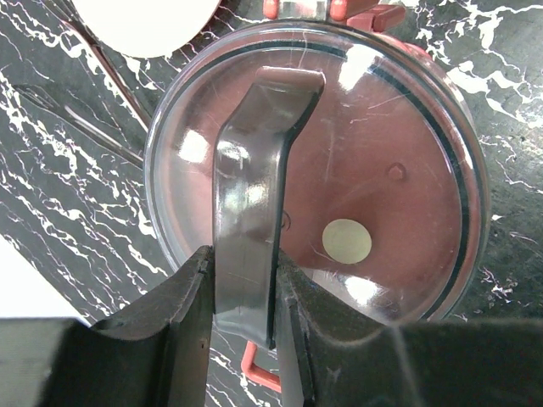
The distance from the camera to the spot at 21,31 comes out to 0.429 meters.
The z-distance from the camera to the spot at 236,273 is 0.121 meters.
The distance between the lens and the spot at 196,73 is 0.143 meters.
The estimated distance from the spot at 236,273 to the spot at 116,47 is 0.314 meters.
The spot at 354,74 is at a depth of 0.124 meters.
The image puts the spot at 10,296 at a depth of 0.584 meters.
